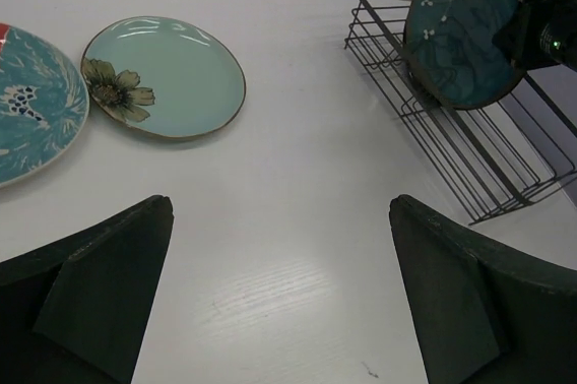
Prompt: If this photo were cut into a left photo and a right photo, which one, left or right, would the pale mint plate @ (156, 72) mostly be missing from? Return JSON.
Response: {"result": "right"}

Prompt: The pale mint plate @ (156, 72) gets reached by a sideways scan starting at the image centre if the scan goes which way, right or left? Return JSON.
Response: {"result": "left"}

